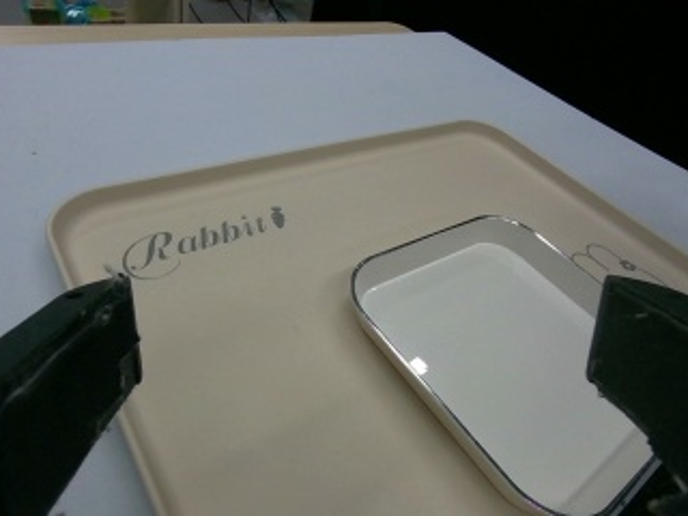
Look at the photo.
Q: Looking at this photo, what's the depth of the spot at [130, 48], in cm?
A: About 41.9 cm
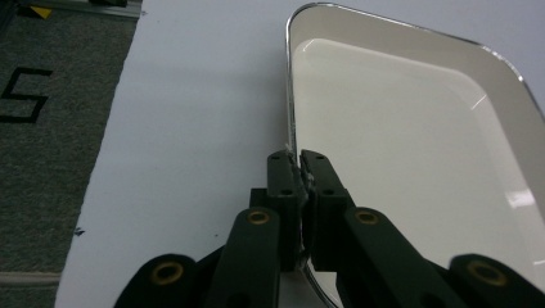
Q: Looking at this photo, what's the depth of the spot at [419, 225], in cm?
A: About 12.2 cm
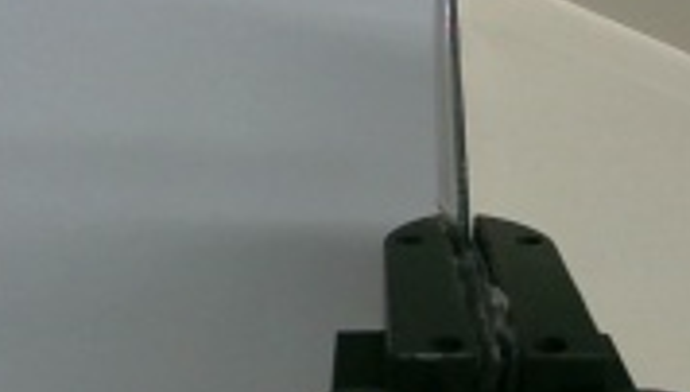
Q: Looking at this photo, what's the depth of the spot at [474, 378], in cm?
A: About 7.5 cm
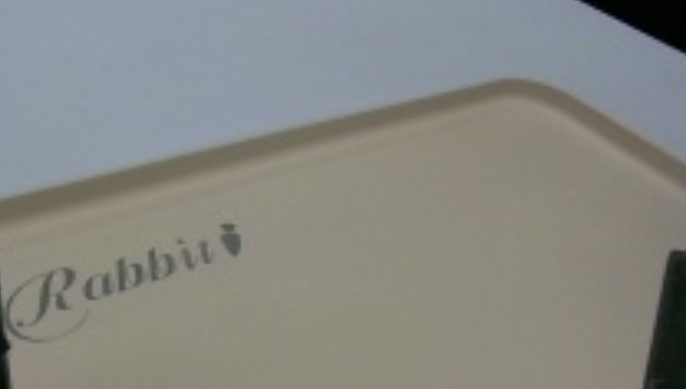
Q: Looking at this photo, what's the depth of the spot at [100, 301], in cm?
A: About 25.4 cm
